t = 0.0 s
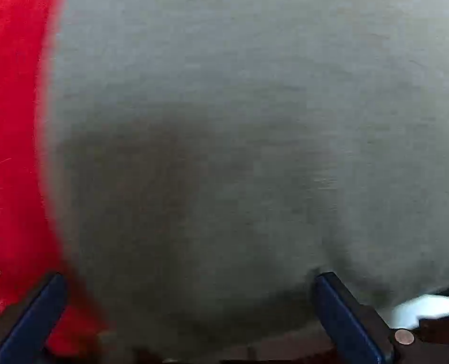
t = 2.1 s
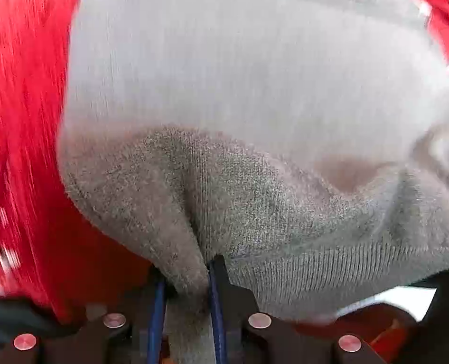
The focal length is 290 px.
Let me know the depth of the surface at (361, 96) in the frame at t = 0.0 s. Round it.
around 0.11 meters
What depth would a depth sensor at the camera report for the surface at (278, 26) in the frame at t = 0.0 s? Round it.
around 0.11 meters
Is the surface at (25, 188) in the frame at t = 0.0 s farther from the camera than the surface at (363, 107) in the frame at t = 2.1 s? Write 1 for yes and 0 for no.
0
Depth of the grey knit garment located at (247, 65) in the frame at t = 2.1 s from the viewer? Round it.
around 0.18 meters
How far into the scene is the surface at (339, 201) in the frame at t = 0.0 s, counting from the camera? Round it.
around 0.11 meters
